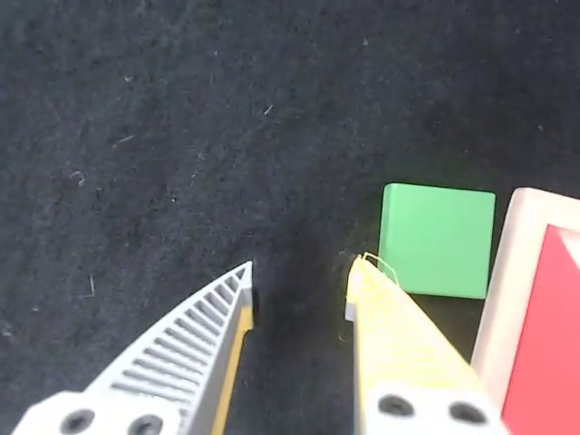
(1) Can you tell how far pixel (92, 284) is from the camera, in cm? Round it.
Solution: about 14 cm
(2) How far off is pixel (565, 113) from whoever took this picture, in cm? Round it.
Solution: about 14 cm
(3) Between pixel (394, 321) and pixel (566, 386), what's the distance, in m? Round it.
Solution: about 0.08 m
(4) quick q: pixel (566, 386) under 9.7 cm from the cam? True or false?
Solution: false
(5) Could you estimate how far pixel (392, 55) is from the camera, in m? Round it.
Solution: about 0.14 m
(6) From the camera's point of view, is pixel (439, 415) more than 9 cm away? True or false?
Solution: false
